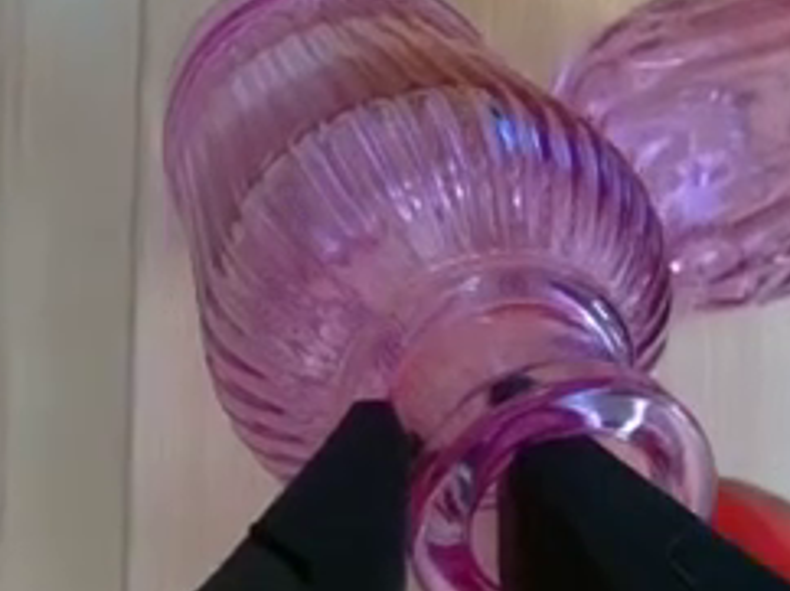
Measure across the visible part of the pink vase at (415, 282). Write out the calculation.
Physical span ~ 5.7 cm
Edges: (221, 396), (624, 160)
Apparent span = sqrt((624 - 221)**2 + (396 - 160)**2) = 467 px
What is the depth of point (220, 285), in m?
0.129
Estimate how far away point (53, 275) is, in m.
0.351
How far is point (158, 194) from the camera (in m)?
0.217
